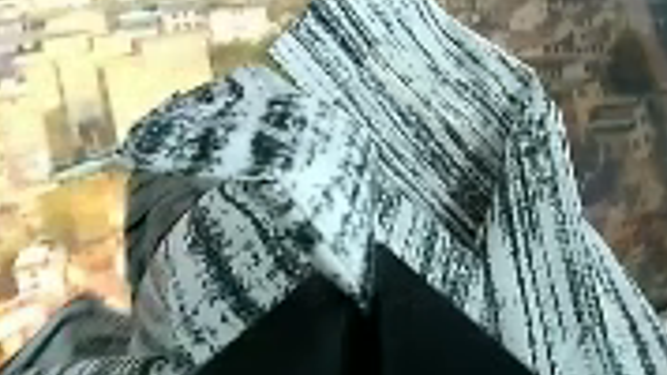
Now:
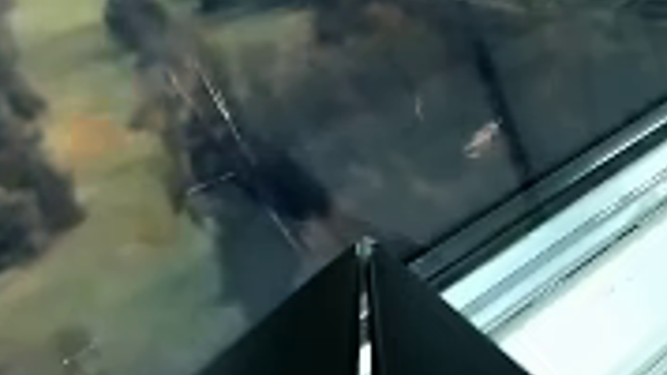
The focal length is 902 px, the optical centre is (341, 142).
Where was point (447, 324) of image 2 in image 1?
on the gripper
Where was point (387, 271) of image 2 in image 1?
on the gripper
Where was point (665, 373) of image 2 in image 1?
out of view
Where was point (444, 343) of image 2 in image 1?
on the gripper
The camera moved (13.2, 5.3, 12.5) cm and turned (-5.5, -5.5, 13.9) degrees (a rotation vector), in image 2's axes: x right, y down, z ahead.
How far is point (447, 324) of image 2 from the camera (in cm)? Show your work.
Same point in image 1: it moves with the camera, so can't triangulate
Depth ≈ 13.3 cm
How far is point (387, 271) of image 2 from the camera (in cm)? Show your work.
Same point in image 1: it moves with the camera, so can't triangulate
Depth ≈ 15.6 cm
